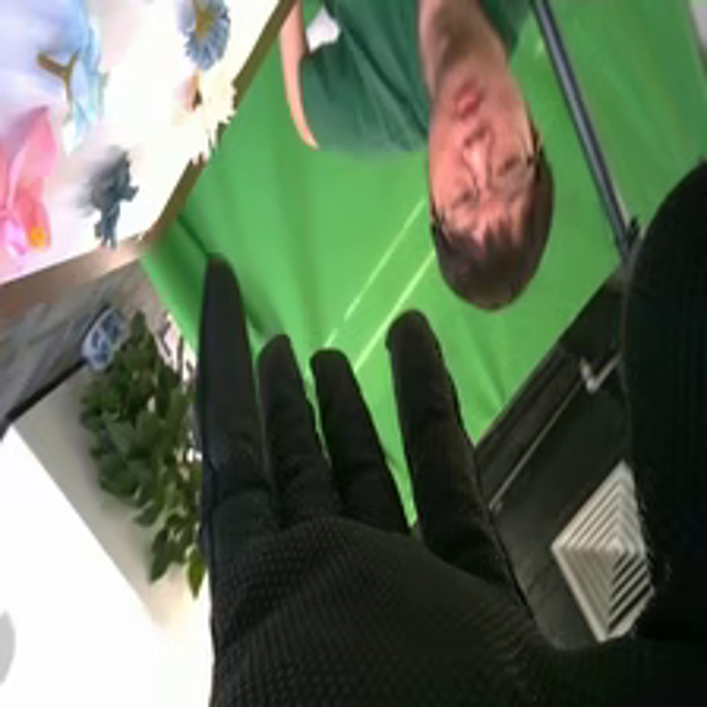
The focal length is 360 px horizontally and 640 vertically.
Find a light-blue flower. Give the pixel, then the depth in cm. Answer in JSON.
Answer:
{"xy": [80, 71], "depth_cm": 18.2}

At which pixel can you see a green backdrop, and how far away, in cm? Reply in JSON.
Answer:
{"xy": [263, 222], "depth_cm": 133.4}

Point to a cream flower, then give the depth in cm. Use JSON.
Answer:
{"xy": [206, 108], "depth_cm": 32.0}

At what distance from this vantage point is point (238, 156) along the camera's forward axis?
4.230 ft

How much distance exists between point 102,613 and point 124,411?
29.92 inches

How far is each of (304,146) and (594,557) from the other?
1.775 meters

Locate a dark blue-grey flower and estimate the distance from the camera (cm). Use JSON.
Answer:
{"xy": [112, 190], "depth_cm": 28.9}

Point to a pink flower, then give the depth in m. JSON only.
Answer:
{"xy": [23, 187], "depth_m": 0.203}

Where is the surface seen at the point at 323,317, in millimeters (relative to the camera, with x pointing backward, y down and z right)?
(-1408, -75, -131)

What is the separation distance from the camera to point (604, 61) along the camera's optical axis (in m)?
1.283

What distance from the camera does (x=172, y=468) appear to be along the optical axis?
8.613ft

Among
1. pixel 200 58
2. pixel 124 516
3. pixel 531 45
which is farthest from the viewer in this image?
pixel 124 516

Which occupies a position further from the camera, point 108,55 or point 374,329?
point 374,329

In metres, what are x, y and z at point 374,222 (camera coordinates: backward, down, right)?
(-1.349, -0.273, 0.065)

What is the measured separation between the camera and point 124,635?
7.712ft

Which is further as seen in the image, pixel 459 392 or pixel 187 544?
pixel 187 544

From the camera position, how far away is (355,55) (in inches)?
33.15

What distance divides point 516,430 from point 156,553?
2646 millimetres

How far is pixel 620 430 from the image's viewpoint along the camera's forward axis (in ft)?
6.826

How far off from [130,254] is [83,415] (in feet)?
8.614

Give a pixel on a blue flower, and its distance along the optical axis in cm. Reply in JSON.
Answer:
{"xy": [206, 33], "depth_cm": 25.7}

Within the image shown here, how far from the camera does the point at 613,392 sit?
219.6 cm

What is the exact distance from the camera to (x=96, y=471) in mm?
2398
